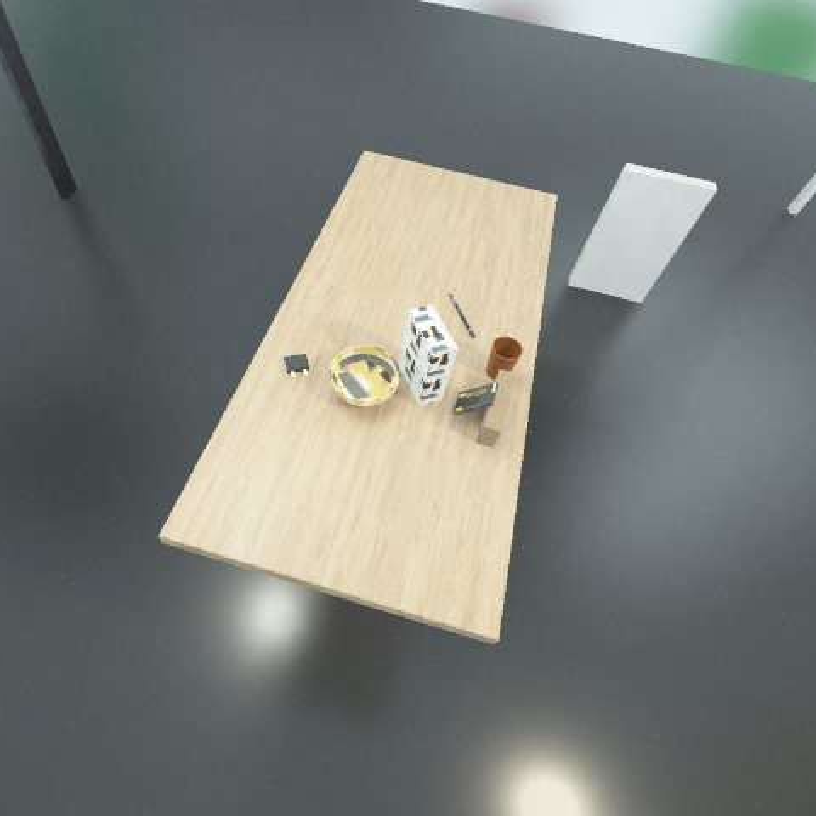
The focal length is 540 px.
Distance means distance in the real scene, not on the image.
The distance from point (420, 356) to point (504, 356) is 206 mm.
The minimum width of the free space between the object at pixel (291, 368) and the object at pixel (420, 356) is 167 mm.
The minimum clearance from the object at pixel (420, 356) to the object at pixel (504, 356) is 103 mm.
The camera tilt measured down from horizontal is 55°.
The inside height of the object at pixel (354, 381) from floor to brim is 41 mm.
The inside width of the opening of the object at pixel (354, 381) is 118 mm.
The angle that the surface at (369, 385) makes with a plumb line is 90°.
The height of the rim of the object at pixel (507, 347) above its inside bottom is 69 mm.
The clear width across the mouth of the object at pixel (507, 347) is 52 mm.
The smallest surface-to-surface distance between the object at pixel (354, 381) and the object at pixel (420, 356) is 20 mm.
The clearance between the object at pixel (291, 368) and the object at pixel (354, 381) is 48 mm.
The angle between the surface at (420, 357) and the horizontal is 90°.
